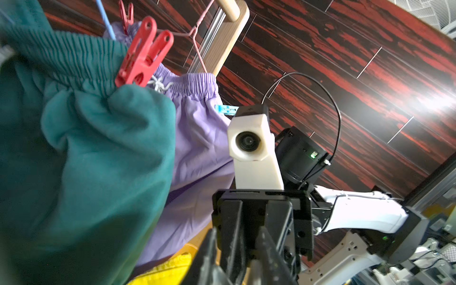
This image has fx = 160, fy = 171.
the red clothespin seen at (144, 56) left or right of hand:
Left
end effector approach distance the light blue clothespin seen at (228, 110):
22 centimetres
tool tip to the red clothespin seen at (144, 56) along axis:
7 centimetres
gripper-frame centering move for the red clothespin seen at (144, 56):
Left: 7 centimetres, up: 9 centimetres
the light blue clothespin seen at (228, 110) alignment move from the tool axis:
Left: 1 centimetre, up: 1 centimetre
